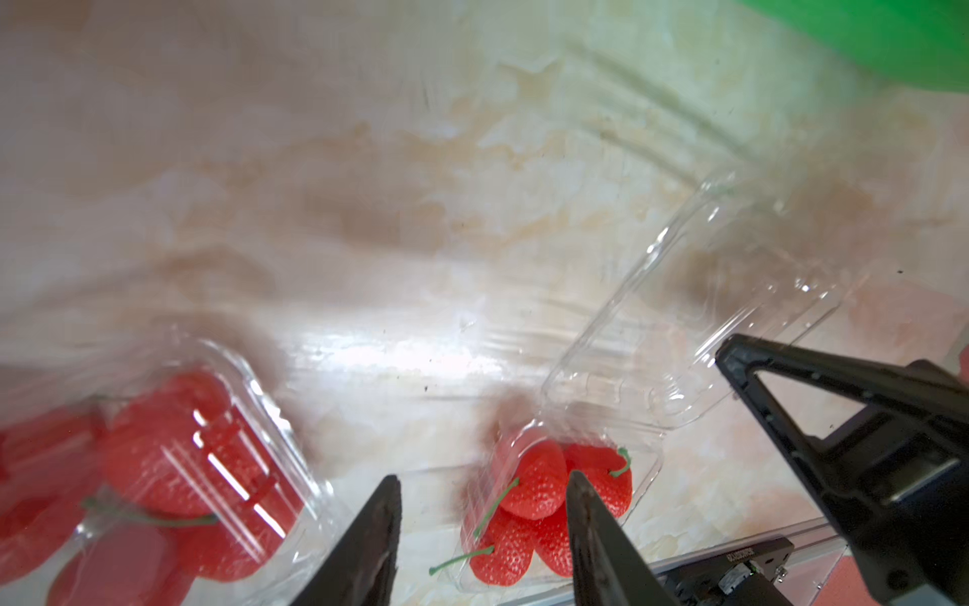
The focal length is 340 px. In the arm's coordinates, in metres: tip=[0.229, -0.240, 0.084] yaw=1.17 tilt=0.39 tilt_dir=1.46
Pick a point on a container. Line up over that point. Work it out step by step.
Container: at (163, 499)
Where the gripper would land: (424, 362)
Error right in the image ≈ -0.084 m
Error up in the image ≈ -0.004 m
Image right, in the arm's axes = (cos(yaw), sin(yaw)) = (cos(1.17), sin(1.17)) = (0.390, 0.921)
Image up, in the arm's axes = (-sin(yaw), cos(yaw)) = (-0.921, 0.390)
Move = error right × image right + error up × image up = -0.084 × (0.390, 0.921) + (-0.004) × (-0.921, 0.390) = (-0.029, -0.079) m
New position = tip + move = (0.229, -0.240) + (-0.029, -0.079) = (0.200, -0.319) m
Distance to move = √((-0.029)² + (-0.079)²) = 0.084 m
Lined up already (within 0.02 m)? 0.084 ≥ 0.02, so no
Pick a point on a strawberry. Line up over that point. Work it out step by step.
Strawberry: at (600, 461)
Where the gripper would land: (424, 362)
Error right in the image ≈ 0.085 m
Error up in the image ≈ -0.060 m
Image right, in the arm's axes = (cos(yaw), sin(yaw)) = (cos(1.17), sin(1.17)) = (0.390, 0.921)
Image up, in the arm's axes = (-sin(yaw), cos(yaw)) = (-0.921, 0.390)
Move = error right × image right + error up × image up = 0.085 × (0.390, 0.921) + (-0.060) × (-0.921, 0.390) = (0.088, 0.055) m
New position = tip + move = (0.229, -0.240) + (0.088, 0.055) = (0.317, -0.185) m
Distance to move = √(0.088² + 0.055²) = 0.104 m
Lined up already (within 0.02 m)? 0.104 ≥ 0.02, so no
